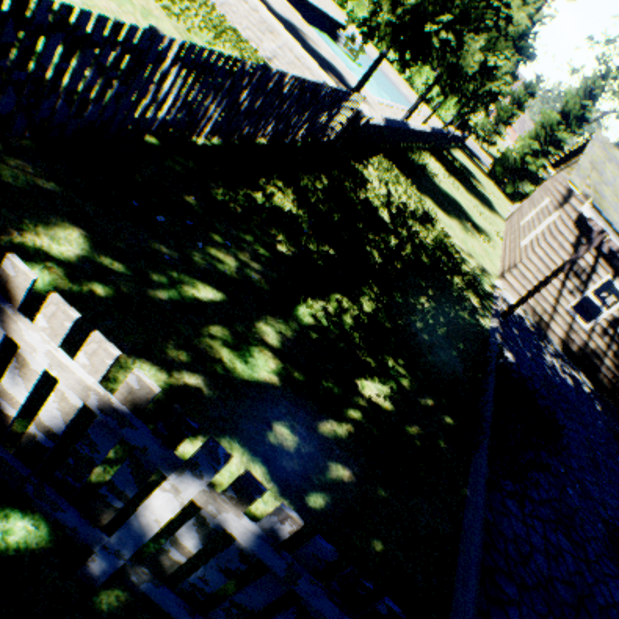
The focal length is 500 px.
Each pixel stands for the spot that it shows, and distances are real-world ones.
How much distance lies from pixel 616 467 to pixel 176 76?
469 inches

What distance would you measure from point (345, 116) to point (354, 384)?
26.8 feet

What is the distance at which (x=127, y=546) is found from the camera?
252cm

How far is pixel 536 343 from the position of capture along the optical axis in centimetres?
1377

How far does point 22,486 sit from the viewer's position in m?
2.72

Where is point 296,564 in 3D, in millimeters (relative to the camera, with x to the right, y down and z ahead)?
(-57, 1217, 2265)

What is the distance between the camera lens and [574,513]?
752 cm

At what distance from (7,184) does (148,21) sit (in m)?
6.41

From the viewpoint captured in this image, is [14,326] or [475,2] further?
[475,2]

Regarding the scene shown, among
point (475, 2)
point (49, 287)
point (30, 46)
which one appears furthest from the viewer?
point (475, 2)

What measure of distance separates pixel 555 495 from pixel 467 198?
60.5 feet

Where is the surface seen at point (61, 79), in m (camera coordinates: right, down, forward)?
(-2.07, -1.92, 4.95)

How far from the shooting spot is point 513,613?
4746 millimetres

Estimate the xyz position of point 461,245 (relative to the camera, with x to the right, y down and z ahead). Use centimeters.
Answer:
(481, -194, 1559)

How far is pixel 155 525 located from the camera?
94.3 inches

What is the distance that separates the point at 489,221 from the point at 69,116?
21427mm

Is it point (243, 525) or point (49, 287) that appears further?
point (49, 287)

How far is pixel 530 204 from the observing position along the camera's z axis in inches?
988

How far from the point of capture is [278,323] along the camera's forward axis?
5776 mm

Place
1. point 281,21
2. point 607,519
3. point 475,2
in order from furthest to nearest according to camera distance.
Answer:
point 281,21
point 475,2
point 607,519

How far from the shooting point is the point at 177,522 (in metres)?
3.31

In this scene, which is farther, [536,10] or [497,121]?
[497,121]

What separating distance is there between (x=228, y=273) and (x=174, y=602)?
3753mm
